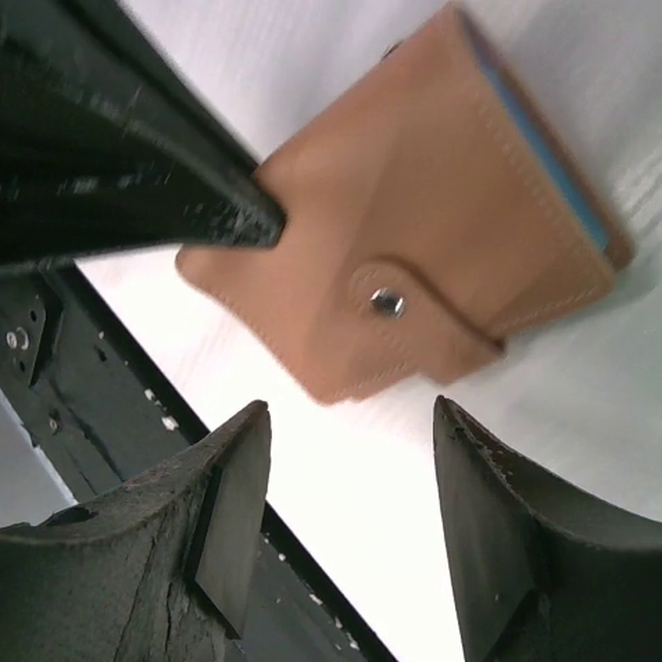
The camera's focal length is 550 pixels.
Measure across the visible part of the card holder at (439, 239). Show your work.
True size ≈ 7.9 cm
Edge pixels: (307, 125), (500, 356)
Size in the image = sqrt((500 - 307)^2 + (356 - 125)^2) = 301 px
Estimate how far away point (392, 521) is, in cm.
19.9
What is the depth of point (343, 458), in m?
0.206
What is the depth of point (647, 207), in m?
0.132
